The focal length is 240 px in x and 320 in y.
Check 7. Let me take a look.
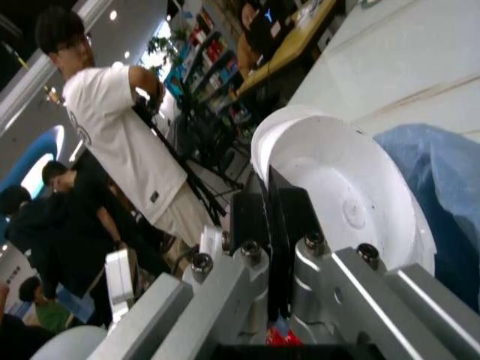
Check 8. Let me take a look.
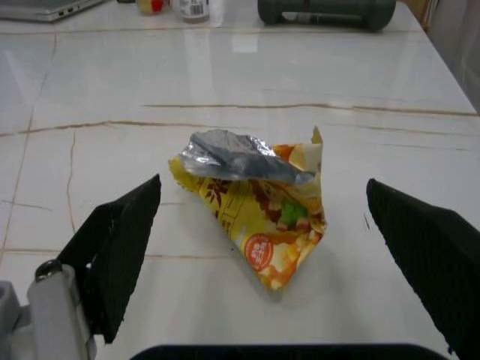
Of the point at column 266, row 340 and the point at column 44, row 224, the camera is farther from the point at column 44, row 224.
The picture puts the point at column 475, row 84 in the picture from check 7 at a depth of 33.7 centimetres.
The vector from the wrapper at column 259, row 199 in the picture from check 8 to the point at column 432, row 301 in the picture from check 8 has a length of 8.9 centimetres.
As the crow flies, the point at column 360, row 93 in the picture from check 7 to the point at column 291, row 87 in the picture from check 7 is 167.1 centimetres.
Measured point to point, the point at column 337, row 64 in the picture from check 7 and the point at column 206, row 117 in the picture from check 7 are 293.2 centimetres apart.
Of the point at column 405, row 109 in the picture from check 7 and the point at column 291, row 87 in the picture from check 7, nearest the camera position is the point at column 405, row 109 in the picture from check 7.
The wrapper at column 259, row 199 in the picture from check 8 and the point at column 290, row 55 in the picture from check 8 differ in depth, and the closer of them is the wrapper at column 259, row 199 in the picture from check 8.
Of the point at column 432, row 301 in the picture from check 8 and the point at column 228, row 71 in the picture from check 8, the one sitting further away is the point at column 228, row 71 in the picture from check 8.
